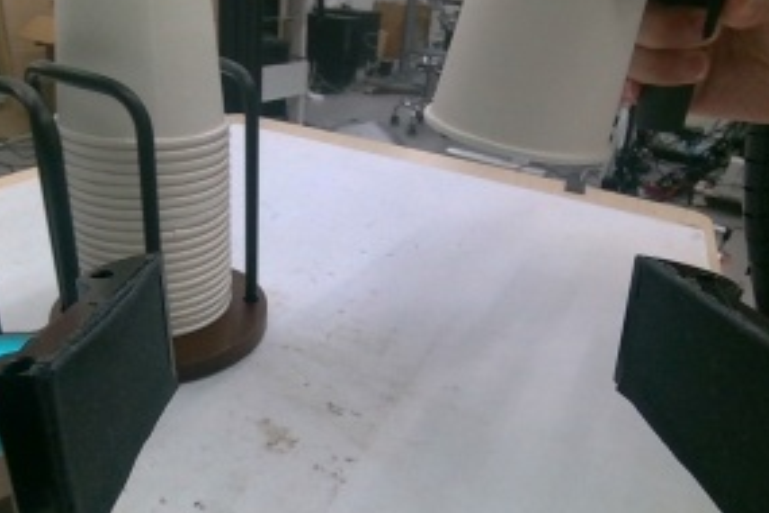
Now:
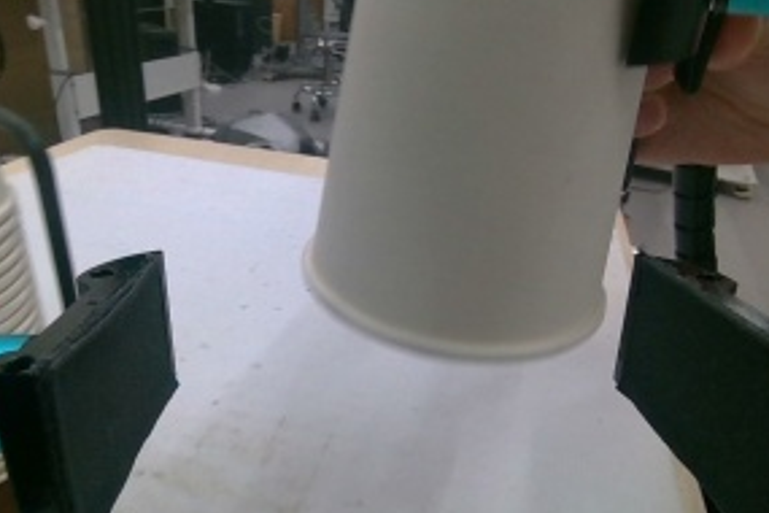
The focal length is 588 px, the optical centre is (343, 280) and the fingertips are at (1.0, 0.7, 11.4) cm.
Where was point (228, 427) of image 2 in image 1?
[351, 328]
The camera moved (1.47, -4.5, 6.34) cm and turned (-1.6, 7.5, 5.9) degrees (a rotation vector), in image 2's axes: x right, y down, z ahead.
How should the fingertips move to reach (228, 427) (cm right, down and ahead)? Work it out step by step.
In image 1: (351, 328)
Lens distortion: small
With the camera's turn undone = (351, 328) rotated by (1.6, -7.5, -5.9) degrees = (278, 315)
Disparity in y = 315 − 427 = -112 px
Pixels from centre = 315 − 280 = 35 px
Depth = (focal length × move down − pixels from centre × move ahead) ÷ disparity = (588 × (-4.5) − 35 × 6.34) ÷ (-112) = (-2646 − 221.9) ÷ (-112) = -2867.9 ÷ (-112) = 25.6 cm
Right of the camera = (x − centre x) × depth ÷ focal length = (228 − 343) × 25.6 ÷ 588 = -5.0 cm
Down from the camera = (y − centre y) × depth ÷ focal length = (427 − 280) × 25.6 ÷ 588 = 6.4 cm
Offset = (right, down, depth) − fingertips = (-5.0, 6.4, 25.6) − (1.0, 0.7, 11.4) = (-6.0, 5.7, 14.2) cm
Would the fingertips close on that exact spot? no
